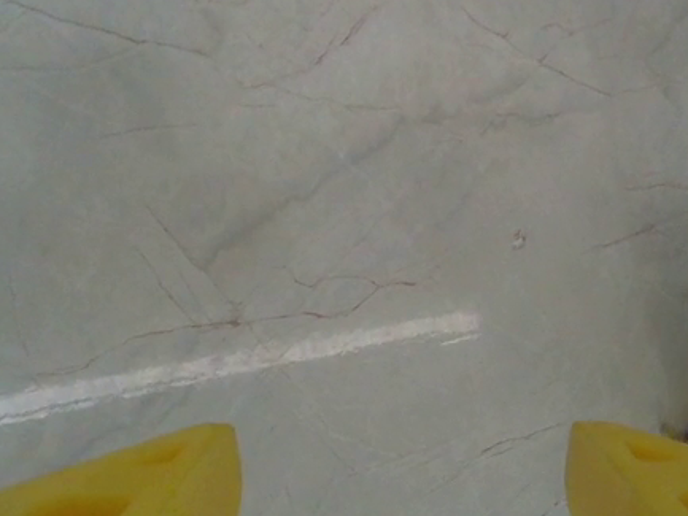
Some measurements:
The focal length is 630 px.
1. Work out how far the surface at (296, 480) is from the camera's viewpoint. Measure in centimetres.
18.4 centimetres from the camera.
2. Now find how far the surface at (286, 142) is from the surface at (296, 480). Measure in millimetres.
Around 96 millimetres, point to point.
